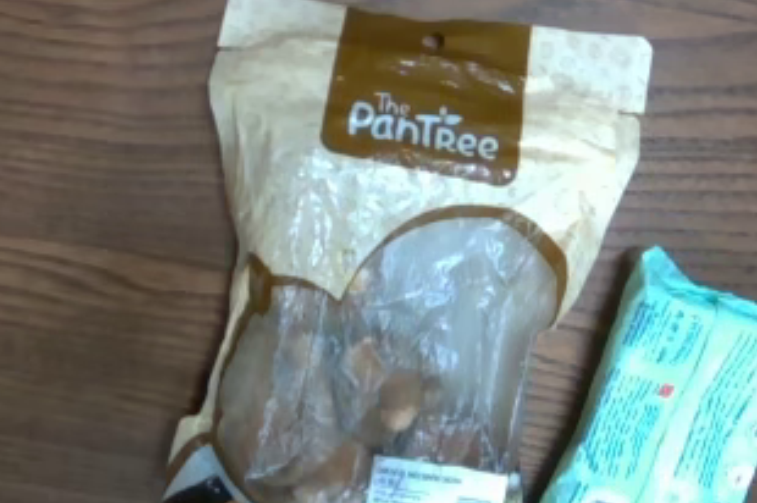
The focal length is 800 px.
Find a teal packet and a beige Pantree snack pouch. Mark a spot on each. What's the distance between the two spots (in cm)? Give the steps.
Teal packet: at (709, 352), depth ~ 29.2 cm
Beige Pantree snack pouch: at (431, 140), depth ~ 28.0 cm
Gap across the image ~ 12.9 cm
Depth gap = 29.2 - 28.0 = 1.2 cm
Straight-line distance = sqrt(gap across the image**2 + depth gap**2) = sqrt(12.9**2 + 1.2**2) = 13.0 cm
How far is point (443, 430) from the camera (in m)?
0.287
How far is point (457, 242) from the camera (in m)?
0.283
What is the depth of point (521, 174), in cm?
28.3
